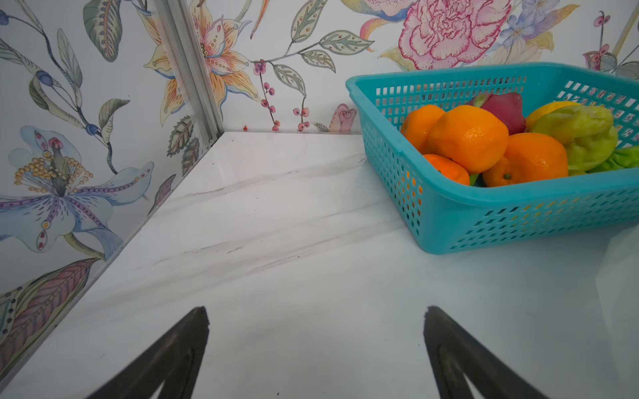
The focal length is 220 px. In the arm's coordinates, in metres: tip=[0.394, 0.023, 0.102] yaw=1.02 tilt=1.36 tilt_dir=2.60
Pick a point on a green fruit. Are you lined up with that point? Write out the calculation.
Green fruit: at (580, 125)
Going straight down, the gripper lands at: (319, 388)
Error right in the picture: about 0.270 m
Error up in the picture: about 0.173 m
Picture right, in the arm's axes = (cos(yaw), sin(yaw)) = (cos(1.02), sin(1.02)) = (0.523, 0.852)
Picture up, in the arm's axes = (-sin(yaw), cos(yaw)) = (-0.852, 0.523)
Move = error right * picture right + error up * picture up = 0.270 * (0.523, 0.852) + 0.173 * (-0.852, 0.523) = (-0.006, 0.321) m
Goal = tip + move = (0.394, 0.023) + (-0.006, 0.321) = (0.388, 0.344) m
Length of the move = sqrt((-0.006)^2 + 0.321^2) = 0.321 m
Lined up (within 0.02 m)? 0.321 >= 0.02, so no
